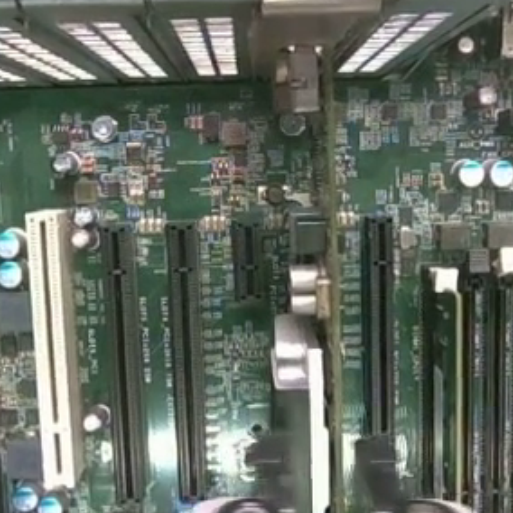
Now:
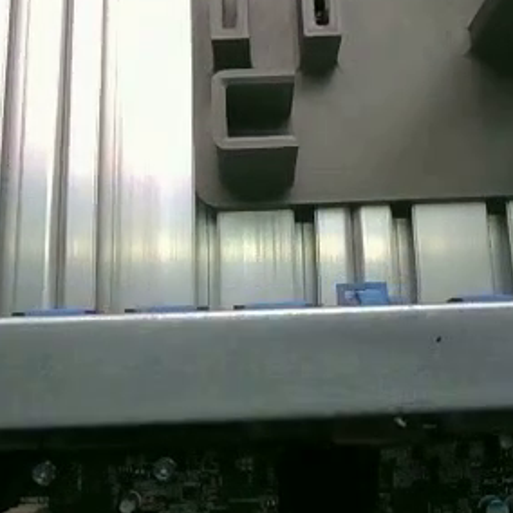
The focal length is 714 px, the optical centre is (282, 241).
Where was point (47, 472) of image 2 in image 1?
out of view
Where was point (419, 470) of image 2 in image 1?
[390, 132]
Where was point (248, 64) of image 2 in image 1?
out of view
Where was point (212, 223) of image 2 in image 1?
out of view
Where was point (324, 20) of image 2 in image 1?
out of view
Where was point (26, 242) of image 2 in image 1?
out of view
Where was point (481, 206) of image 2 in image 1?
out of view
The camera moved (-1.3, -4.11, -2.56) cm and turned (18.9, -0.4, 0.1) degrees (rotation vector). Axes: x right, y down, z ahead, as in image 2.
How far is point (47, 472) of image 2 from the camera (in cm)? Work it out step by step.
In image 1: out of view, so can't triangulate
Depth: about 24.7 cm
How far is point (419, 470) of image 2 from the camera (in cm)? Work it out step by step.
In image 1: (390, 132)
Lens distortion: small
Without the rotation = (390, 132) rotated by (-18.9, 0.4, -0.1) degrees = (396, 370)
Shift in y = 370 - 470 = -100 px
Pixels from centre = 370 - 241 = 129 px
Depth = (focal length * move down - pixels from centre * move ahead) / shift = (714 * (-4.11) - 129 * (-2.56)) / (-100) = (-2934.54 - (-330.24)) / (-100) = -2604.3 / (-100) = 26.0 cm
